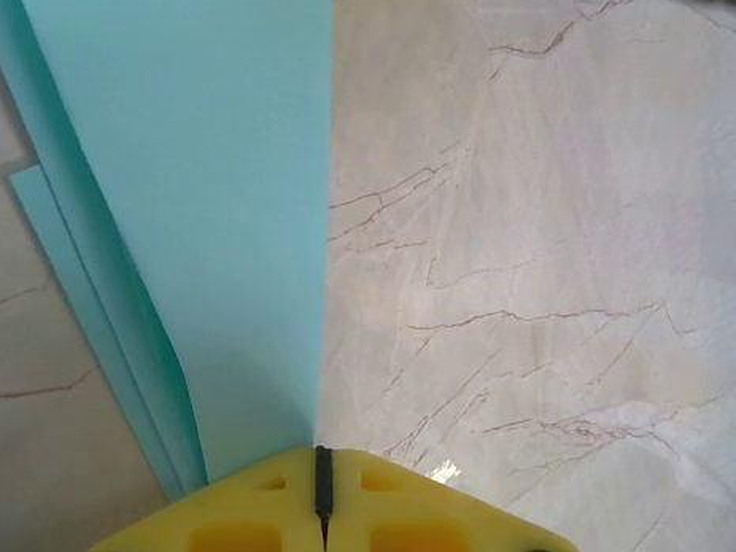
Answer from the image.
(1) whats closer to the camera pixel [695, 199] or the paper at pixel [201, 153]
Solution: the paper at pixel [201, 153]
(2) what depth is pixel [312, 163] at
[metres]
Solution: 0.087 m
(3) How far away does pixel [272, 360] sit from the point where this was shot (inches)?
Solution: 3.4 in
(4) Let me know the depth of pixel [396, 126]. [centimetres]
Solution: 10.0 cm
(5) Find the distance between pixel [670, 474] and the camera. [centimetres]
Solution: 20.2 cm
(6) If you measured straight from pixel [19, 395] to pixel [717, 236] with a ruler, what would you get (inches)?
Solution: 8.0 in
